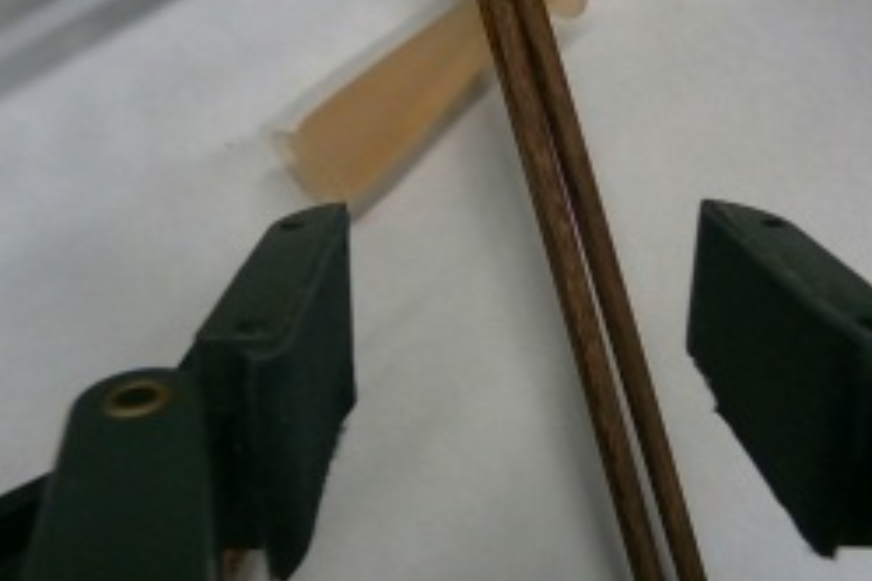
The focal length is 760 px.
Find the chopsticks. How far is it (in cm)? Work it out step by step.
Location: (562, 246)
Opposite edges: (537, 214), (598, 198)
Span in the image = sqrt((598 - 537)**2 + (214 - 198)**2) = 63 px
Real span ~ 1.3 cm
Depth = focal length * real span / span in the image = 760 * 1.3 / 63 = 15.7 cm
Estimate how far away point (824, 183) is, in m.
0.195
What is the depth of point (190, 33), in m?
0.161
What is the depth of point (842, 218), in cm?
19.4
